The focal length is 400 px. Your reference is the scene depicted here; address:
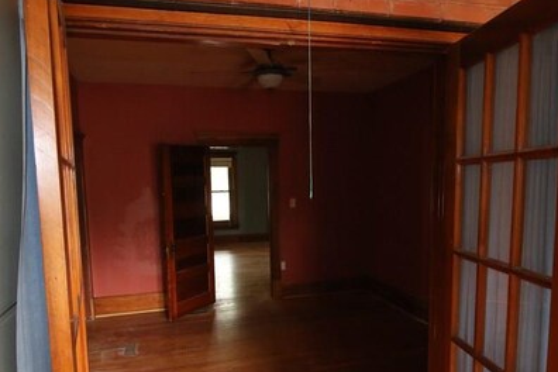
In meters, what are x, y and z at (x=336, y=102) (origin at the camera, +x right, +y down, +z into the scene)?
(0.73, -1.05, 5.25)

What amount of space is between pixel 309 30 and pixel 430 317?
133cm

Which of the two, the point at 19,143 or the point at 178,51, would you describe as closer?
the point at 19,143

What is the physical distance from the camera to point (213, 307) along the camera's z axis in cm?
471

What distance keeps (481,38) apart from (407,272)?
338 centimetres

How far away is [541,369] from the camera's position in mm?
1149

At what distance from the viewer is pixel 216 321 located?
4.22 meters

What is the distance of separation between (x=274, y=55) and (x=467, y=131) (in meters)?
2.27

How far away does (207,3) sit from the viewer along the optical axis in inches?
56.6

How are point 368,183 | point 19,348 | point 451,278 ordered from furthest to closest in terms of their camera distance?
point 368,183
point 451,278
point 19,348

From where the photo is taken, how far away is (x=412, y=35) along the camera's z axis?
1.65 meters

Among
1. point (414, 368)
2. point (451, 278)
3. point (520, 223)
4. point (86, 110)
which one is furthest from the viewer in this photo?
point (86, 110)

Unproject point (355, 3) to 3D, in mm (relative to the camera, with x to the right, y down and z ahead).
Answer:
(286, -677, 1584)

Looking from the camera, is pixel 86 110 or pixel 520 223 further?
pixel 86 110

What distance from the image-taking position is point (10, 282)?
110 centimetres

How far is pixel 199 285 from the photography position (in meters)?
4.68

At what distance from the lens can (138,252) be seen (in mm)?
4528

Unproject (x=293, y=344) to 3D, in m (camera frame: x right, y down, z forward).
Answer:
(0.14, 1.50, 3.59)

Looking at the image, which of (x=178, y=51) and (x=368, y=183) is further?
(x=368, y=183)

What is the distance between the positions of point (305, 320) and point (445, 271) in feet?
9.41

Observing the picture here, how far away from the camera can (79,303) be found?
4.00 ft

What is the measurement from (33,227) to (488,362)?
152 centimetres

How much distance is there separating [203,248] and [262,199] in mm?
5672
